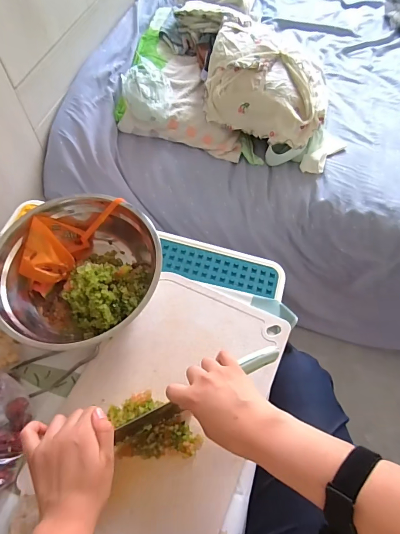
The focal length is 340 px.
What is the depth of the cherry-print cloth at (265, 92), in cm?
75.7
